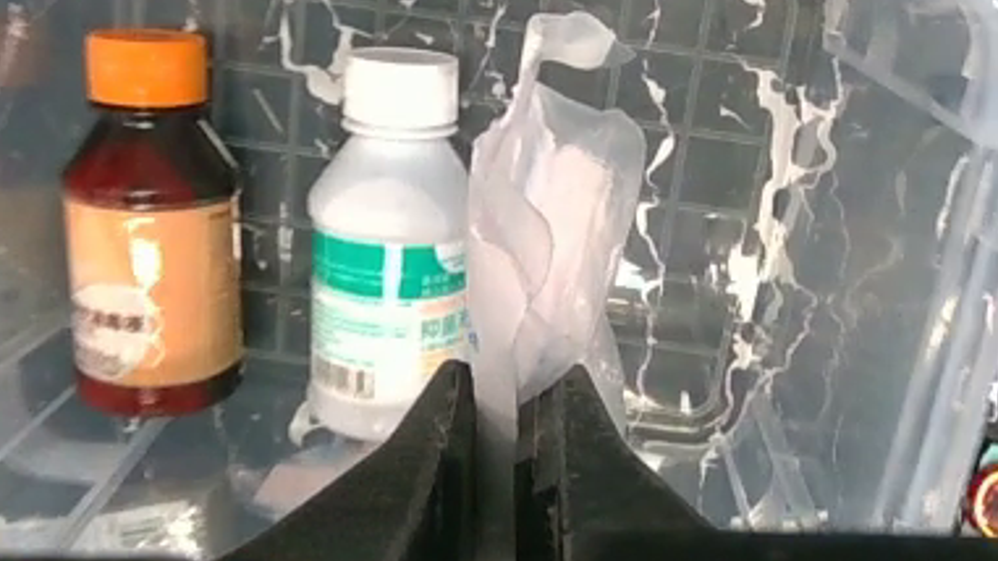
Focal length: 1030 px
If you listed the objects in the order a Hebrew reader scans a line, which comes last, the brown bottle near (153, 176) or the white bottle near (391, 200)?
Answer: the brown bottle
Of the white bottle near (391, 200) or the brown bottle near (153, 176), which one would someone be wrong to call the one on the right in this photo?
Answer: the brown bottle
